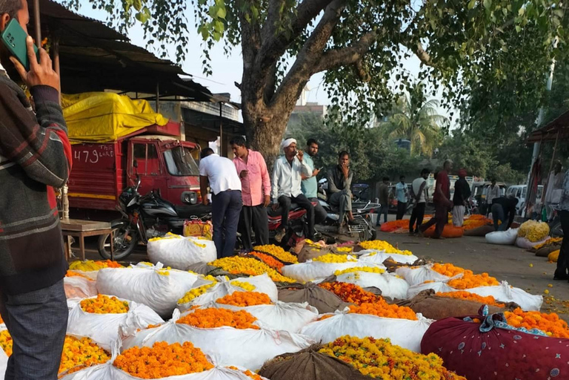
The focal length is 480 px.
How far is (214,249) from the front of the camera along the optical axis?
19.9 feet

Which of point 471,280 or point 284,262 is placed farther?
point 284,262

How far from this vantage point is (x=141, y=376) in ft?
6.77

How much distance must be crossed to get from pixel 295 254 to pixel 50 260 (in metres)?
5.29

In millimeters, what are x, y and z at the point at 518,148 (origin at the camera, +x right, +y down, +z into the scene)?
(13666, -2404, 28234)

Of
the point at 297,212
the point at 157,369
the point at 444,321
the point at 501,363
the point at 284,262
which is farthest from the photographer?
the point at 297,212

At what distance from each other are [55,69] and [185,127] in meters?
10.4

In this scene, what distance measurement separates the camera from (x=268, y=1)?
32.3 feet

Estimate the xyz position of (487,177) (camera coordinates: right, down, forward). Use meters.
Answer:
(15.04, -0.90, 35.72)

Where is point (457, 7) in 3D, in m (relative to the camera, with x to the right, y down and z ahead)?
(2.38, -2.51, 6.65)

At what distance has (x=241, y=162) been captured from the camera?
23.7ft

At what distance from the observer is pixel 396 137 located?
3719cm

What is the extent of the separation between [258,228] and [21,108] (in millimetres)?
5951

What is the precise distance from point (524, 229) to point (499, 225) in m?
3.34

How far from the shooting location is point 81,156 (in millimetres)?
10227

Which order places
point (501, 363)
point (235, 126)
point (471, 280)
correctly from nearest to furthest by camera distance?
point (501, 363)
point (471, 280)
point (235, 126)

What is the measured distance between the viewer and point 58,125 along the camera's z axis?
1.65 m

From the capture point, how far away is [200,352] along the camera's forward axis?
2312mm

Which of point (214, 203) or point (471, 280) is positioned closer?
point (471, 280)

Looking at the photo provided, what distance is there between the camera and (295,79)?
9383 millimetres

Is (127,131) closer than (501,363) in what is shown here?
No

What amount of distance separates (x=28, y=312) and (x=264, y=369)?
1.28 meters

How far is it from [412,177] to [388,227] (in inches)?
868
